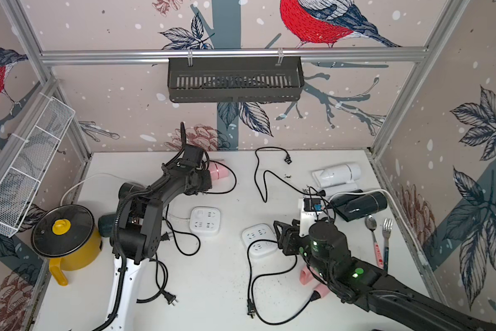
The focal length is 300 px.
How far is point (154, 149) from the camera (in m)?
1.267
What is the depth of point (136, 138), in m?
1.231
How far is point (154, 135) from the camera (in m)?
1.216
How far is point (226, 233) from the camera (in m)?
0.995
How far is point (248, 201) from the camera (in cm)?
107.6
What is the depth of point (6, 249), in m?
0.823
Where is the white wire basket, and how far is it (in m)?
(4, 211), 0.732 m
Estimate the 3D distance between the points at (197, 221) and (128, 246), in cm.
38.0
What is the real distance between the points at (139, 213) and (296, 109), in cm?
74.3
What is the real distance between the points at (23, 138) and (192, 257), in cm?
57.3
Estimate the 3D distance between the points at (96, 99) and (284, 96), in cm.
66.1
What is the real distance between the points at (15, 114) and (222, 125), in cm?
68.0
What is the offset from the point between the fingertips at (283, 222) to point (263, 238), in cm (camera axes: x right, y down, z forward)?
-3.3, 6.9, 13.0
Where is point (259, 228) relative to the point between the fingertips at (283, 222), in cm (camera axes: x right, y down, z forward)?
-4.1, 4.1, 15.8
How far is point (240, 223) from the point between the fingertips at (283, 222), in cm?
20.9
